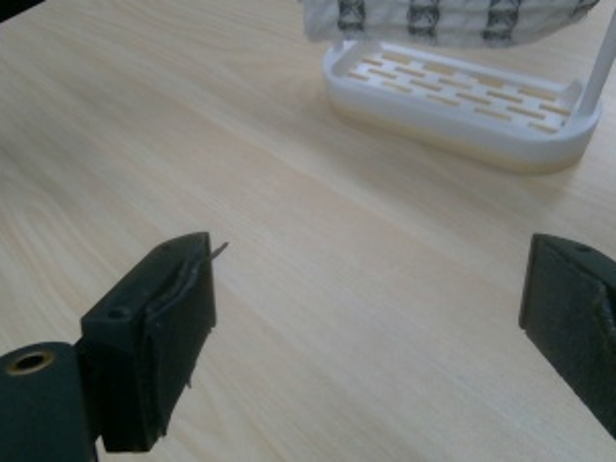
nearest to cam (pixel (566, 188)|pixel (505, 418)) = pixel (505, 418)
depth order pixel (94, 300) vs pixel (586, 269) - farther = pixel (94, 300)
nearer of pixel (584, 351) and pixel (265, 86) = pixel (584, 351)
true distance pixel (586, 269) to pixel (94, 300) (cm) = 23
3D distance between pixel (265, 86) and pixel (505, 418) (cm) = 26
sensor-to-pixel (464, 45) distance (cm) = 21
